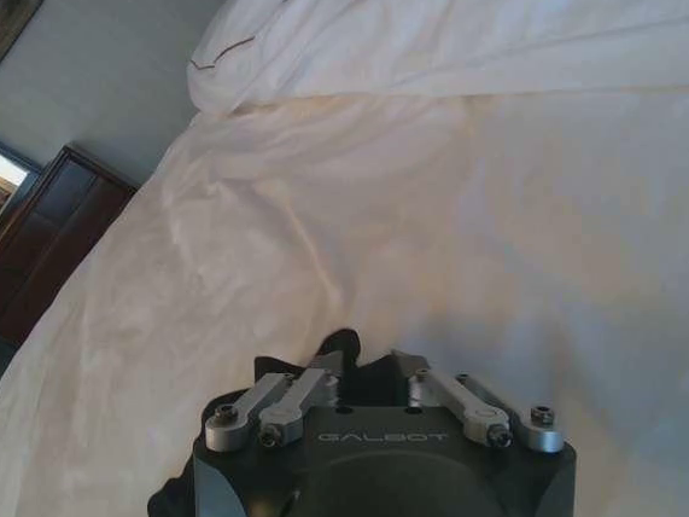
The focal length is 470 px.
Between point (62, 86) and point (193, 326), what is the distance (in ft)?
9.43

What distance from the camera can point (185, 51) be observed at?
2925 mm

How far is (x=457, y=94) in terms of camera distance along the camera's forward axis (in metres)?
0.35

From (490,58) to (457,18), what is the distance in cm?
3.9

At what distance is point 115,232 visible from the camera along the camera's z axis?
1.16 m

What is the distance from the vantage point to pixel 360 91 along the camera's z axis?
1.559 feet

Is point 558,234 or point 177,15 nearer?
point 558,234

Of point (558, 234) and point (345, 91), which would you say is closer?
point (558, 234)

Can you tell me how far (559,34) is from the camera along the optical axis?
247 mm

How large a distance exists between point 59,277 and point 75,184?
0.52 metres

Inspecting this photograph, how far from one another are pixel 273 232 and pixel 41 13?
298.0 centimetres

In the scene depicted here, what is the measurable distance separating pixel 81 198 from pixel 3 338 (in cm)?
88.5

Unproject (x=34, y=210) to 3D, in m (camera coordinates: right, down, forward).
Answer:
(-1.631, -0.251, 2.464)

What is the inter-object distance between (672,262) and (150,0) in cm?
328.5

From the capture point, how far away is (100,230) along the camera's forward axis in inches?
102.69

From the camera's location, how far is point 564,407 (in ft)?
0.61

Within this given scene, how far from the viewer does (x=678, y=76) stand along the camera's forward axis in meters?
0.21

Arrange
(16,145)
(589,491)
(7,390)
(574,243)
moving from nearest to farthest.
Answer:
(589,491), (574,243), (7,390), (16,145)

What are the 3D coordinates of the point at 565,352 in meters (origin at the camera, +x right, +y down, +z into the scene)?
(0.091, 0.039, 0.195)

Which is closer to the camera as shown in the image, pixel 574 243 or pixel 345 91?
pixel 574 243

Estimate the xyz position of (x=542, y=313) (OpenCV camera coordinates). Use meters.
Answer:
(0.089, 0.025, 0.211)

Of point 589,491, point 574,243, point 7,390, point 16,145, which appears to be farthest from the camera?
point 16,145

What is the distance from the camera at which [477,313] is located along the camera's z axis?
0.780ft
